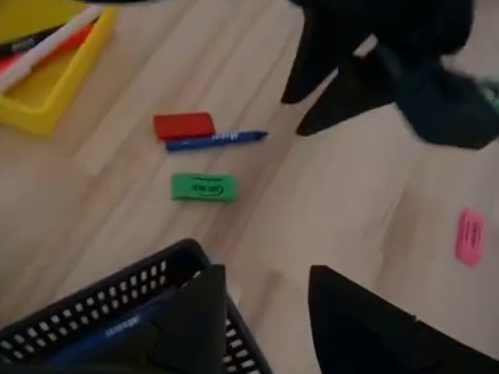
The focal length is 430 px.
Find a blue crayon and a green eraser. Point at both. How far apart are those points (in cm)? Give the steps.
Blue crayon: at (246, 137), depth ≈ 36.4 cm
Green eraser: at (193, 186), depth ≈ 33.3 cm
Gap across the image ≈ 6.0 cm
Depth gap = 36.4 - 33.3 = 3.1 cm
Distance = sqrt(gap across the image^2 + depth gap^2) = sqrt(6.0^2 + 3.1^2) = 6.8 cm
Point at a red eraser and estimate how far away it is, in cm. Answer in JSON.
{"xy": [473, 222], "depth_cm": 39.8}
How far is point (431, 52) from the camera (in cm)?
21.7
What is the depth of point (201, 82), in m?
0.38
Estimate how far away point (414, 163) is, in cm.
40.8
